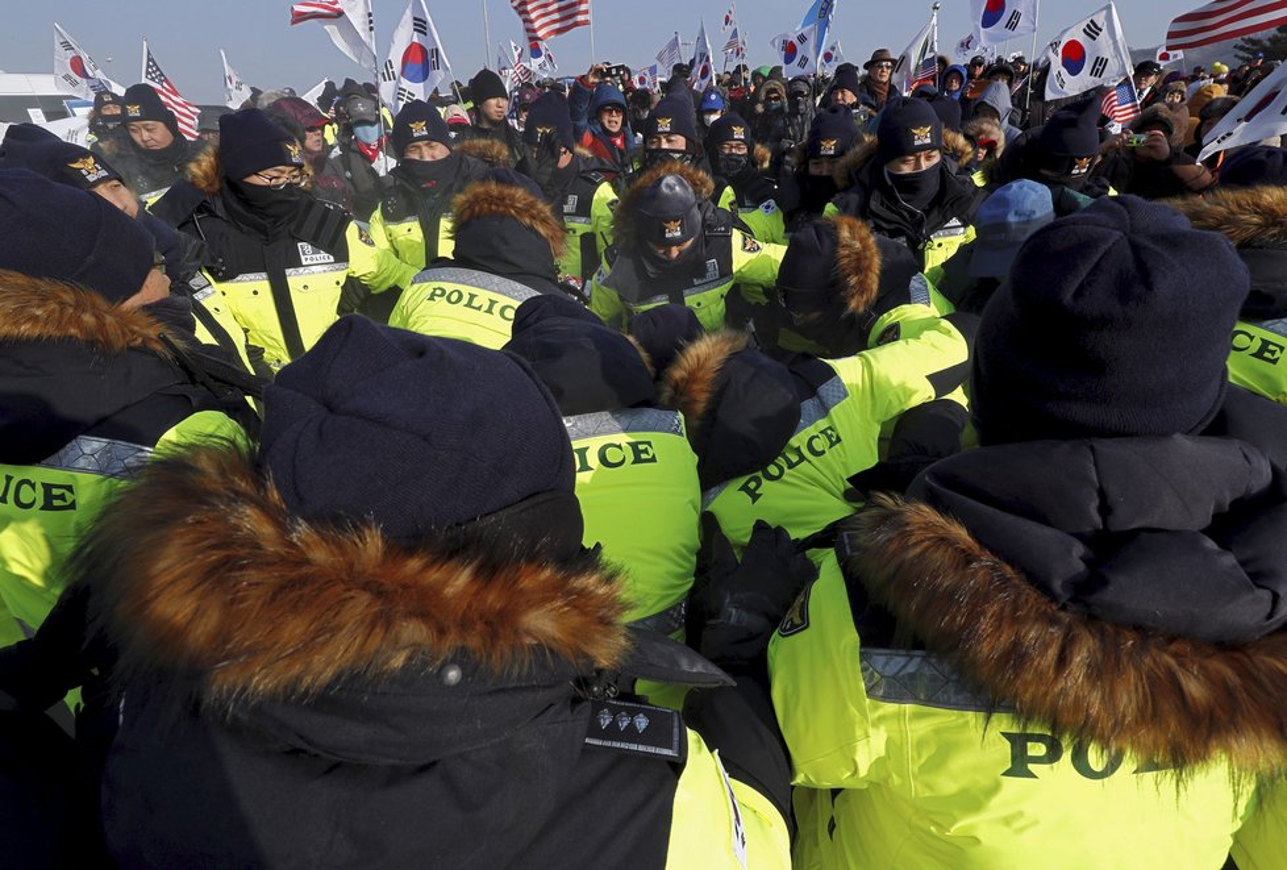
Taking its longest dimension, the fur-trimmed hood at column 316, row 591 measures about 35.8 centimetres.
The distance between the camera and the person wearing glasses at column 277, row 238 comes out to 206.6 centimetres.
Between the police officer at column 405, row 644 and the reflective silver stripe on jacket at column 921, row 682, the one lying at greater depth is the reflective silver stripe on jacket.
